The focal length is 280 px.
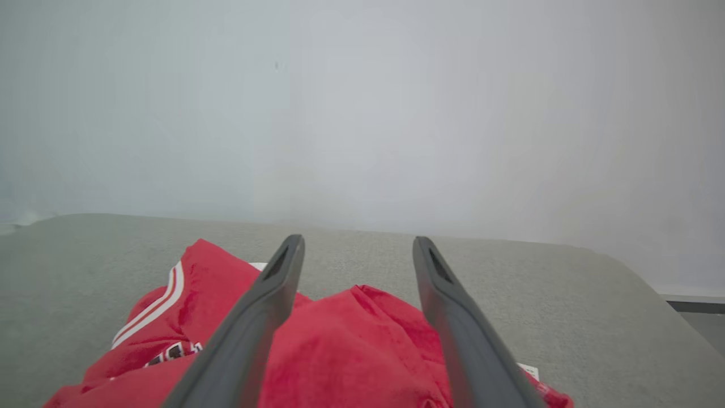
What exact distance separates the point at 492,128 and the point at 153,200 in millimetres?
911

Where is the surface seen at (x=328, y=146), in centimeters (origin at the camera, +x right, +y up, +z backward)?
(-7.6, 18.3, -63.3)

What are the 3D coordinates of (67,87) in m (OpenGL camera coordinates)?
(-0.749, 0.353, -0.660)

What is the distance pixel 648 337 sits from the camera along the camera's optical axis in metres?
0.266

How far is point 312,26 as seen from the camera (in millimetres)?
525

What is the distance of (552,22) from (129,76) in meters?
0.891

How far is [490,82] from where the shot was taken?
0.523 m

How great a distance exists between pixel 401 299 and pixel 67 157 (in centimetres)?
105.3

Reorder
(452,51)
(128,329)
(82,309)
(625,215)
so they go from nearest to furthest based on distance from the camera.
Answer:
(128,329) < (82,309) < (452,51) < (625,215)

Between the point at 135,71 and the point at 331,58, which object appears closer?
the point at 331,58

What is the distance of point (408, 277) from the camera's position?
0.331 metres

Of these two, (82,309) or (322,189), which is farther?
(322,189)

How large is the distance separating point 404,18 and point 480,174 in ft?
1.124

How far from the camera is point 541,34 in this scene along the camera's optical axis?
1.554 ft

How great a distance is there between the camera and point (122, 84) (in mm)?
635

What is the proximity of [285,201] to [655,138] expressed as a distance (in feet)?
2.679

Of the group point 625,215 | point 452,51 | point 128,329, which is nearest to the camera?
point 128,329

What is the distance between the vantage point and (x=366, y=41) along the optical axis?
0.522 metres

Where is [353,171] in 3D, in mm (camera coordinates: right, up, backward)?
(-19, 128, -653)

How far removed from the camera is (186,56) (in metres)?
0.584

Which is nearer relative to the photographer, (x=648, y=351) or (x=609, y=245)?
(x=648, y=351)

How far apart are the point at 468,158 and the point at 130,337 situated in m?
0.615

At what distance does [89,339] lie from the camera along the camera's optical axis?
251 millimetres
